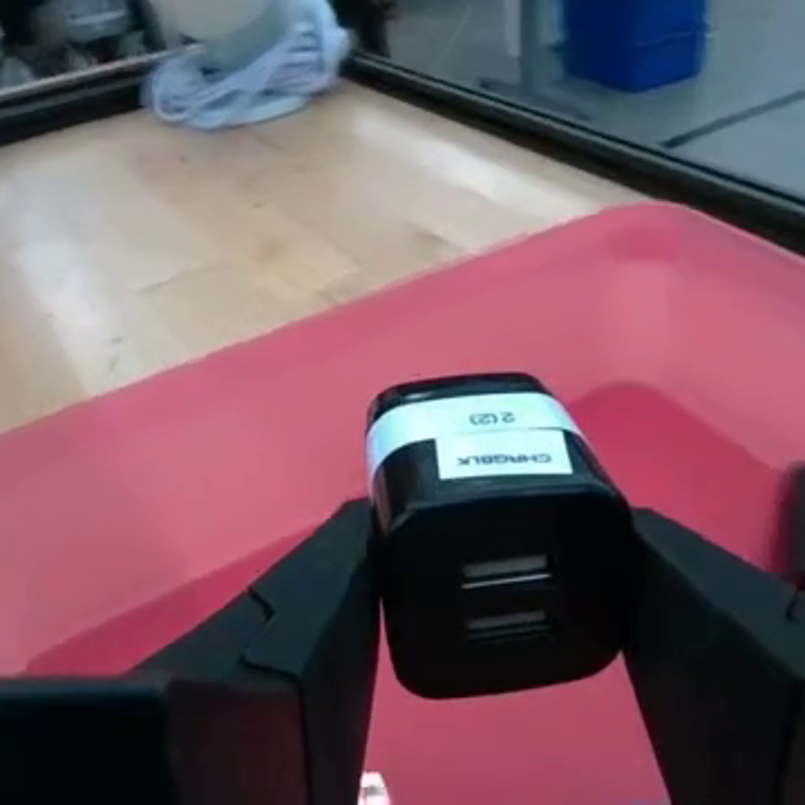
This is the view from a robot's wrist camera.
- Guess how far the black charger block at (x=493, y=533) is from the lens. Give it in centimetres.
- It's 8.9 cm away.
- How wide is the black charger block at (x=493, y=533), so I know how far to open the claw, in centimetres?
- Close to 3.1 cm.
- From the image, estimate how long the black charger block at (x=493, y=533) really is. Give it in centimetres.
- It's 4.6 cm long.
